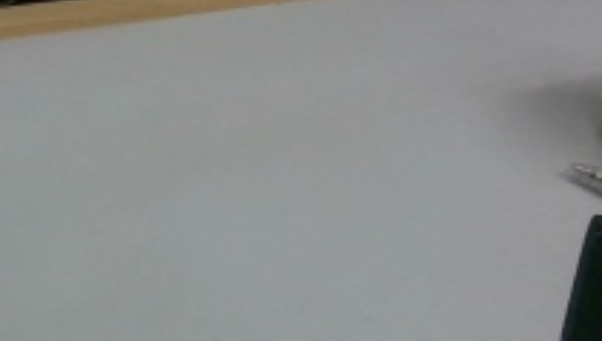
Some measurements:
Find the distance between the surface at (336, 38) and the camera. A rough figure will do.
It's roughly 41 cm from the lens.
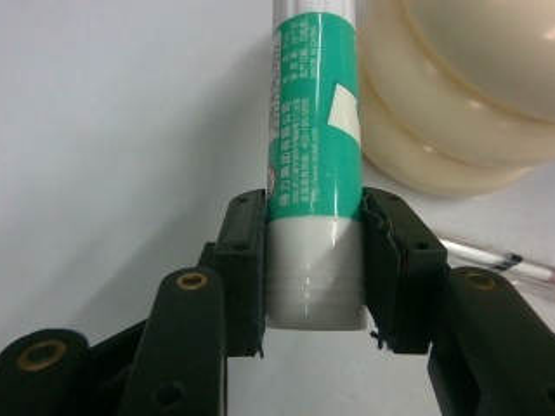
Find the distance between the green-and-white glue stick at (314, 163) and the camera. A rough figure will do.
It's roughly 8 cm from the lens.
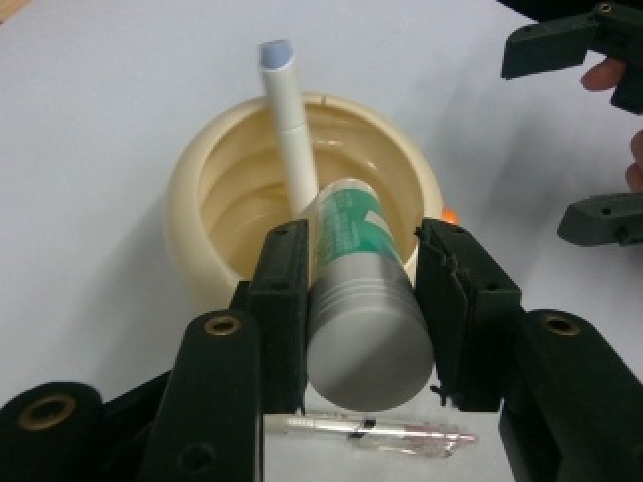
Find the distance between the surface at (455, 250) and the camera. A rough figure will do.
It's roughly 9 cm from the lens.
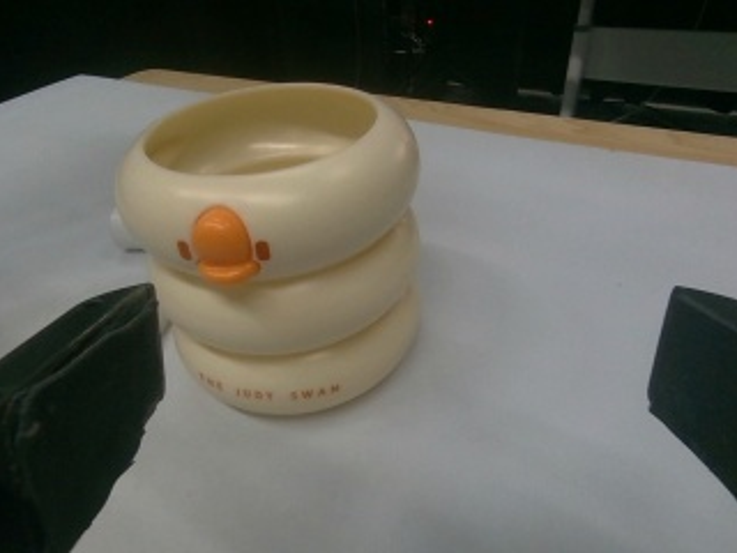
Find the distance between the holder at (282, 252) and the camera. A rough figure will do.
It's roughly 14 cm from the lens.
